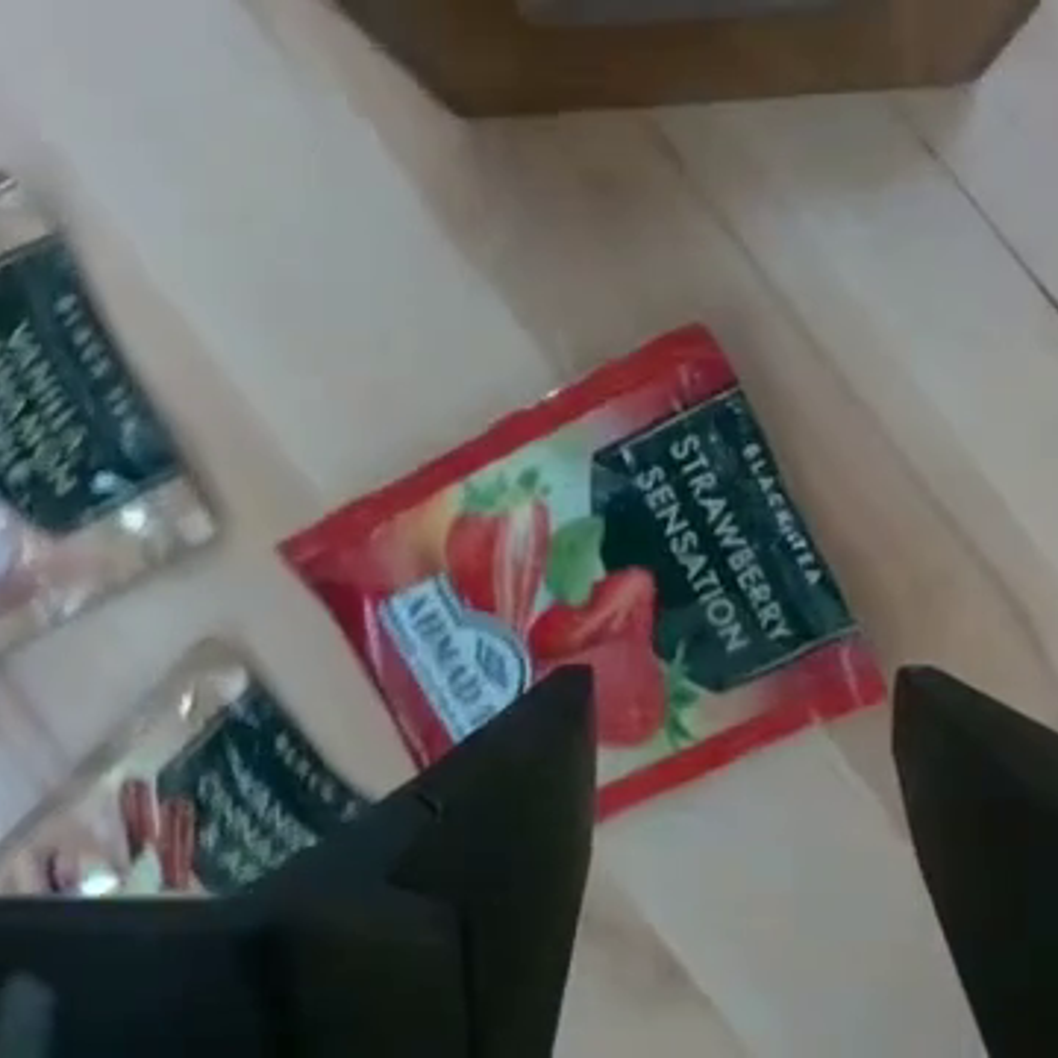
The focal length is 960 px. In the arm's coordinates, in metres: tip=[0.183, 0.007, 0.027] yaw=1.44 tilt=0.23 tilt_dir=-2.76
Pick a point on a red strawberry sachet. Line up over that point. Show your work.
Red strawberry sachet: at (583, 609)
Where the gripper would land: (754, 613)
Gap right in the picture: about -0.026 m
Gap up in the picture: about 0.001 m
Picture right, in the arm's axes = (cos(yaw), sin(yaw)) = (cos(1.44), sin(1.44)) = (0.130, 0.991)
Picture up, in the arm's axes = (-sin(yaw), cos(yaw)) = (-0.991, 0.130)
Move = gap right * picture right + gap up * picture up = -0.026 * (0.130, 0.991) + 0.001 * (-0.991, 0.130) = (-0.004, -0.026) m
Target = tip + move = (0.183, 0.007) + (-0.004, -0.026) = (0.179, -0.019) m
Length of the move = sqrt((-0.004)^2 + (-0.026)^2) = 0.026 m
Lined up to begin with (within 0.02 m)? 0.026 >= 0.02, so no
